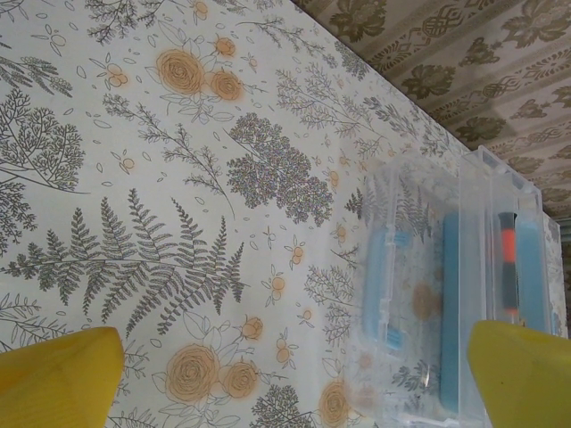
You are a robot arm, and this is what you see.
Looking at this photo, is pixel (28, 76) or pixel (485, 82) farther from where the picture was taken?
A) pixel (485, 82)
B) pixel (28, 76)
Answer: A)
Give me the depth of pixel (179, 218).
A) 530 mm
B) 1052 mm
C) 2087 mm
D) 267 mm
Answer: D)
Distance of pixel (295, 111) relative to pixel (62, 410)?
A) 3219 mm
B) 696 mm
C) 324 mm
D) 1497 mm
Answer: C)
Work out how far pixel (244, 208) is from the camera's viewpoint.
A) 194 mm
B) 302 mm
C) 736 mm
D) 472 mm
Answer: B)
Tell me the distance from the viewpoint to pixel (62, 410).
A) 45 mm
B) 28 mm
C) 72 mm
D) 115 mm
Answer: C)
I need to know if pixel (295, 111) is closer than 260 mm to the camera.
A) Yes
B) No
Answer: B)
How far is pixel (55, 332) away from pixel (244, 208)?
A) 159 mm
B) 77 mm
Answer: A)
